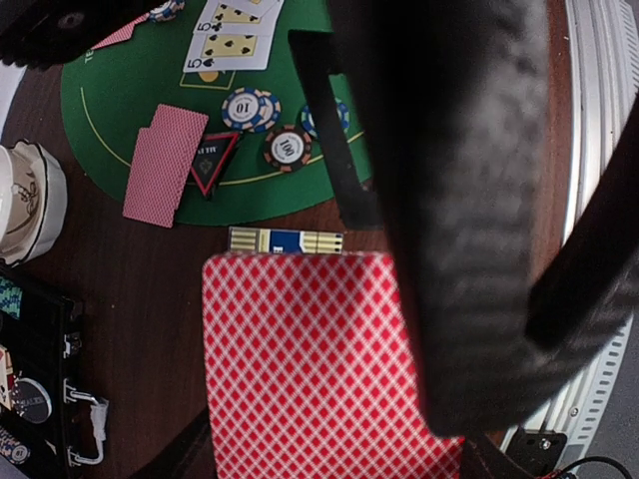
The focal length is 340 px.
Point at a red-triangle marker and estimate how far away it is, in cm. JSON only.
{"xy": [212, 161], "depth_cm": 27.0}
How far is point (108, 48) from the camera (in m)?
0.288
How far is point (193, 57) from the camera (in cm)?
28.2
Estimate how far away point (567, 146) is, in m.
0.267
